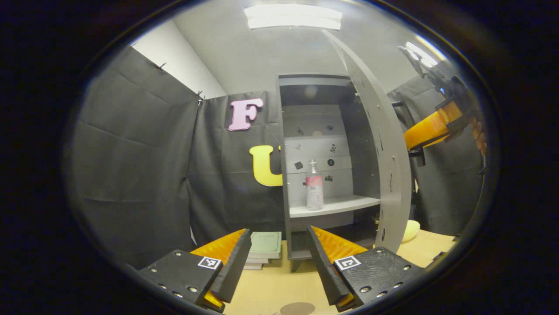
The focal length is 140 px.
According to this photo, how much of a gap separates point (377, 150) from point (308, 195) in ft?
1.15

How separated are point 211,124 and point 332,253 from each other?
1339mm

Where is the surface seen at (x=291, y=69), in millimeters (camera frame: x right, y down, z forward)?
(239, -1948, 2147)

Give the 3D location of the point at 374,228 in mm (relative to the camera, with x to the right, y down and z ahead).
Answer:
(427, 348, 435)

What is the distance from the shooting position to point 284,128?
847mm

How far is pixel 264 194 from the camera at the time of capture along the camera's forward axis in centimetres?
100.2

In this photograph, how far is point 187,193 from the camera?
984 mm

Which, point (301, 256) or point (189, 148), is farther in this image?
point (189, 148)

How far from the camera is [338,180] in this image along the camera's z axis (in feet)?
2.44

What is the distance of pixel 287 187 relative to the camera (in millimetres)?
469

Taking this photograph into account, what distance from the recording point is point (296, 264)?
50.4 centimetres

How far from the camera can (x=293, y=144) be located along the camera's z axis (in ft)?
2.68

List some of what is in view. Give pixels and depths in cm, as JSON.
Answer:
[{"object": "cabinet door", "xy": [379, 144], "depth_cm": 43.5}]

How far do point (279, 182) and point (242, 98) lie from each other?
0.99m

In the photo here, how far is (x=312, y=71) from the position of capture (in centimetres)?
215.1

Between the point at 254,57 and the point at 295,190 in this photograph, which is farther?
the point at 254,57

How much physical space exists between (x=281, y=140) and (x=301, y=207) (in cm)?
34.3

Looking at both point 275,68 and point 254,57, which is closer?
point 254,57
